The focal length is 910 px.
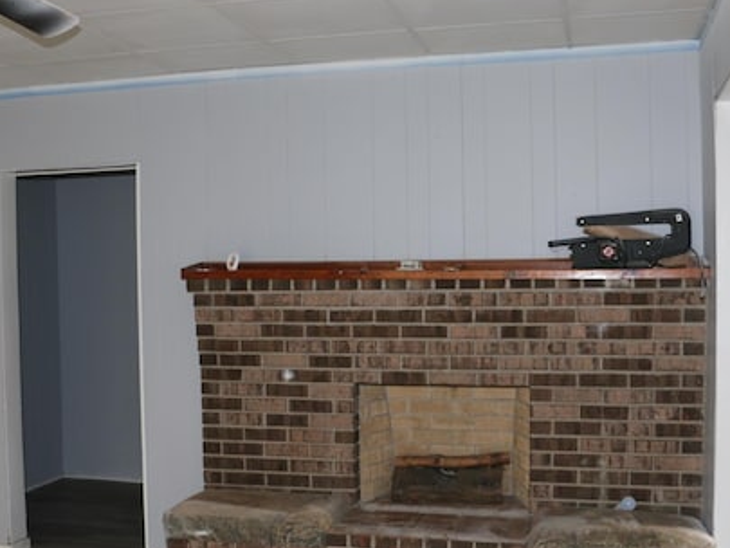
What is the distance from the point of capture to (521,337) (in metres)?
3.87

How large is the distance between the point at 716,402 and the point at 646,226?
2.65ft

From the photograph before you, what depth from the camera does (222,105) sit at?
4331mm

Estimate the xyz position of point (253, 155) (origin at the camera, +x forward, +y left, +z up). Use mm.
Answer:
(4304, 526, 554)

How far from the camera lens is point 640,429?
3.79 metres

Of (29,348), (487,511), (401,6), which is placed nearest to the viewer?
(401,6)

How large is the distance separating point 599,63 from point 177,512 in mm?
2626

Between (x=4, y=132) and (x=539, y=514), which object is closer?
(x=539, y=514)

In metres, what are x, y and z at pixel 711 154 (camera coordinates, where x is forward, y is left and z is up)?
(3.54, -1.31, 0.45)

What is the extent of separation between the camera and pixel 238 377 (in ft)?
13.8

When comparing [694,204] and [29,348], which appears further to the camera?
[29,348]

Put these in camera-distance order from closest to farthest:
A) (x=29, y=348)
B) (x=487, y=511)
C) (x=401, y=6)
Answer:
(x=401, y=6)
(x=487, y=511)
(x=29, y=348)

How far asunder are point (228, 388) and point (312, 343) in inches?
18.3

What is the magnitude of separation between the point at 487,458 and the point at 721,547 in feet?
3.56

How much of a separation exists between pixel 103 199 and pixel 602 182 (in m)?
3.70

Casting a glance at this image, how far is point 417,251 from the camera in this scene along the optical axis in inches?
163

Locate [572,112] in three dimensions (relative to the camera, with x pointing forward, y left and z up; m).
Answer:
(3.97, -0.88, 0.69)

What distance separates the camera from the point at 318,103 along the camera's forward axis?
4222mm

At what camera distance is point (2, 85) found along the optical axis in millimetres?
4506

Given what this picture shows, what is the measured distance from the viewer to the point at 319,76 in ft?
13.8

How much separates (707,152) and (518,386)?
120 cm

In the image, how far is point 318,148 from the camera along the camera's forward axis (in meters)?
4.23

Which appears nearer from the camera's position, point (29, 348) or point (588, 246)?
point (588, 246)
